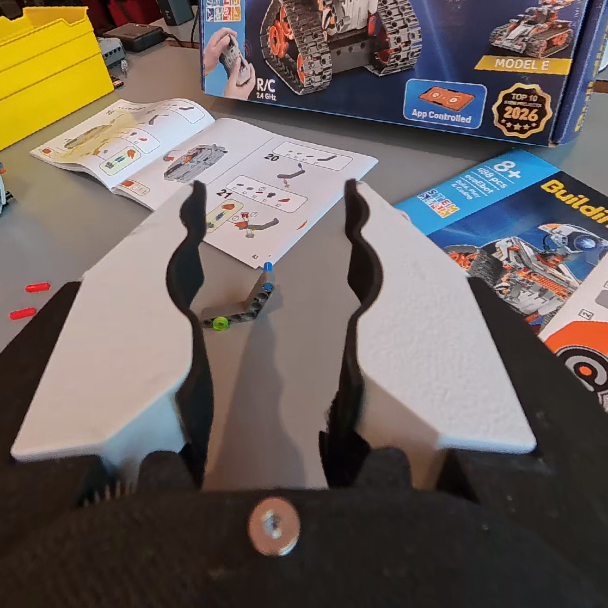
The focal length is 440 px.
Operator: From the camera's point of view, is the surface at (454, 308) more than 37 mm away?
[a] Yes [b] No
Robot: a
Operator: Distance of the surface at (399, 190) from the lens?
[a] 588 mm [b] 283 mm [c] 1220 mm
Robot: b
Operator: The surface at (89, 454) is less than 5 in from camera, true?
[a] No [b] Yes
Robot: b
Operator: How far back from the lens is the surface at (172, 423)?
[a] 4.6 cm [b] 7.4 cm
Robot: b
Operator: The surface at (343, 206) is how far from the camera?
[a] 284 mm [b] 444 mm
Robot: a
